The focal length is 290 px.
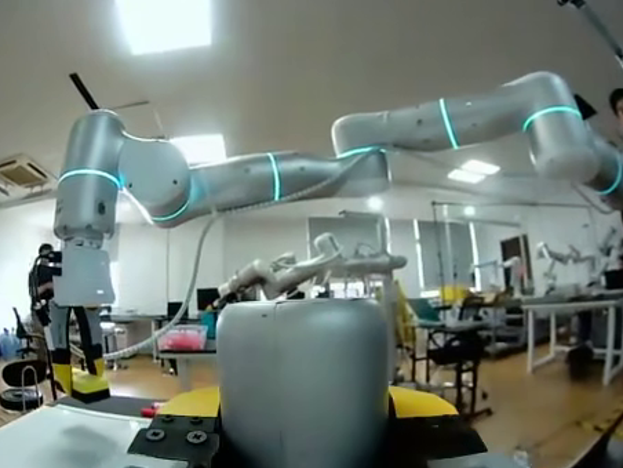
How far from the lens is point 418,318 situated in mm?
2170

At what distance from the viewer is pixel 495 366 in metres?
2.630

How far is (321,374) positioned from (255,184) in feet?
1.419

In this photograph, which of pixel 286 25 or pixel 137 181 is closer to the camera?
pixel 137 181

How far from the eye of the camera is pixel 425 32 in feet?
5.182

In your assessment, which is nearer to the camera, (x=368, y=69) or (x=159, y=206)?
(x=159, y=206)

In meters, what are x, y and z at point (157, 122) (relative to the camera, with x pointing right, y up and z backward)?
(-1.475, 1.120, -2.410)

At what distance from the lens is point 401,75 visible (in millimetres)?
2075

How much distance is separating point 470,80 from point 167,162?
101.64 inches

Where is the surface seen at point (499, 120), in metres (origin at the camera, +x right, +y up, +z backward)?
(0.318, 0.203, -0.397)

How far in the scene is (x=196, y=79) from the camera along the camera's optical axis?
1983 millimetres

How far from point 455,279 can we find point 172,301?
4.496 metres

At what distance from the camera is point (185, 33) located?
4.751 feet

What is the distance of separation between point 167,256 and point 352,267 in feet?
11.552

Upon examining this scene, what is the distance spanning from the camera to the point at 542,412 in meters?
1.290

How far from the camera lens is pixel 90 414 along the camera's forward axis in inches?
12.34

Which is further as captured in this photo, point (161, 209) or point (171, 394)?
point (171, 394)
